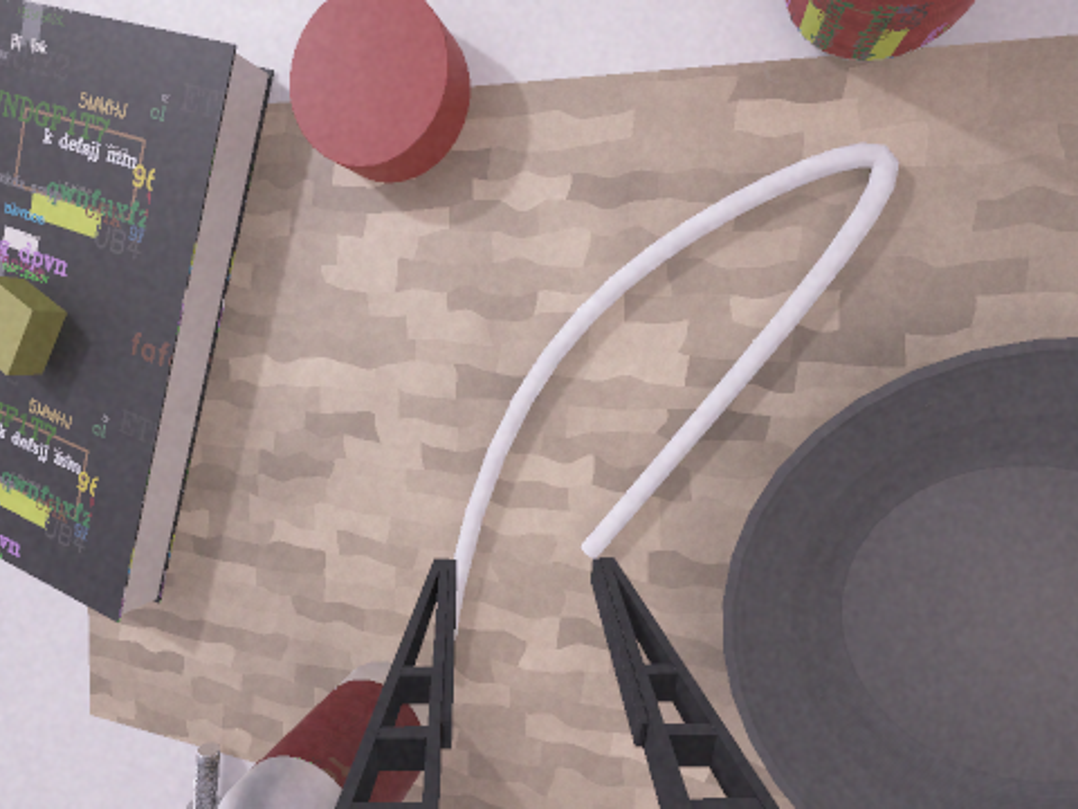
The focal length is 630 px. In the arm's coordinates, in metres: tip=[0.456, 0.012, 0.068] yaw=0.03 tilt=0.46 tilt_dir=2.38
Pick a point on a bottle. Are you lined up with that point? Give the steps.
Bottle: pixel (326, 751)
Spot straight below the gripper: (603, 462)
Offset right in the image: about -0.079 m
Offset up in the image: about -0.088 m
Image right, in the arm's axes = (cos(yaw), sin(yaw)) = (cos(0.03), sin(0.03)) = (1.000, 0.030)
Image up, in the arm's axes = (-sin(yaw), cos(yaw)) = (-0.030, 1.000)
Move = offset right * image right + offset up * image up = -0.079 * (1.000, 0.030) + (-0.088) * (-0.030, 1.000) = (-0.076, -0.090) m
Goal = tip + move = (0.456, 0.012) + (-0.076, -0.090) = (0.380, -0.078) m
Distance to move = sqrt((-0.076)^2 + (-0.090)^2) = 0.118 m
Lined up (within 0.02 m)? 0.118 >= 0.02, so no
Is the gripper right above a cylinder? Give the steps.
Cylinder: pixel (380, 86)
Spot straight below the gripper: (603, 462)
Offset right in the image: about -0.074 m
Offset up in the image: about 0.128 m
Image right, in the arm's axes = (cos(yaw), sin(yaw)) = (cos(0.03), sin(0.03)) = (1.000, 0.030)
Image up, in the arm's axes = (-sin(yaw), cos(yaw)) = (-0.030, 1.000)
Move = offset right * image right + offset up * image up = -0.074 * (1.000, 0.030) + 0.128 * (-0.030, 1.000) = (-0.078, 0.126) m
Goal = tip + move = (0.456, 0.012) + (-0.078, 0.126) = (0.378, 0.138) m
Distance to move = sqrt((-0.078)^2 + 0.126^2) = 0.148 m
Lined up (within 0.02 m)? 0.148 >= 0.02, so no
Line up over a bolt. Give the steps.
Bolt: pixel (207, 778)
Spot straight below the gripper: (603, 462)
Offset right in the image: about -0.168 m
Offset up in the image: about -0.149 m
Image right, in the arm's axes = (cos(yaw), sin(yaw)) = (cos(0.03), sin(0.03)) = (1.000, 0.030)
Image up, in the arm's axes = (-sin(yaw), cos(yaw)) = (-0.030, 1.000)
Move = offset right * image right + offset up * image up = -0.168 * (1.000, 0.030) + (-0.149) * (-0.030, 1.000) = (-0.164, -0.154) m
Goal = tip + move = (0.456, 0.012) + (-0.164, -0.154) = (0.292, -0.142) m
Distance to move = sqrt((-0.164)^2 + (-0.154)^2) = 0.225 m
Lined up before moving (within 0.02 m)? 0.225 >= 0.02, so no
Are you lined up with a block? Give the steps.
Block: pixel (14, 326)
Spot straight below the gripper: (603, 462)
Offset right in the image: about -0.231 m
Offset up in the image: about 0.048 m
Image right, in the arm's axes = (cos(yaw), sin(yaw)) = (cos(0.03), sin(0.03)) = (1.000, 0.030)
Image up, in the arm's axes = (-sin(yaw), cos(yaw)) = (-0.030, 1.000)
Move = offset right * image right + offset up * image up = -0.231 * (1.000, 0.030) + 0.048 * (-0.030, 1.000) = (-0.232, 0.041) m
Goal = tip + move = (0.456, 0.012) + (-0.232, 0.041) = (0.224, 0.053) m
Distance to move = sqrt((-0.232)^2 + 0.041^2) = 0.236 m
Lined up (within 0.02 m)? 0.236 >= 0.02, so no
